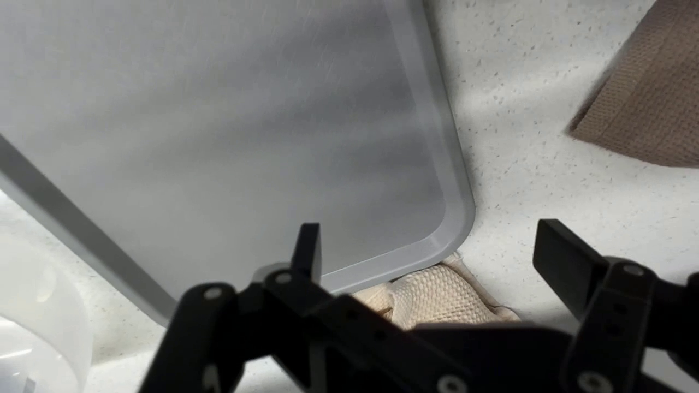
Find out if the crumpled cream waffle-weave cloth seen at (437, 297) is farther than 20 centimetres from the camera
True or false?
True

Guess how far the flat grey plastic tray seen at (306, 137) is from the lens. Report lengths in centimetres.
29.1 centimetres

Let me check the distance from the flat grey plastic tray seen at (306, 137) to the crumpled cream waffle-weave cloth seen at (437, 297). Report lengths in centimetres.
18.8 centimetres

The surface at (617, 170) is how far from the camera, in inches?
13.6 inches

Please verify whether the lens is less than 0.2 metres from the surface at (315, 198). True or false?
False

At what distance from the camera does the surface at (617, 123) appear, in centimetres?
28.6 centimetres

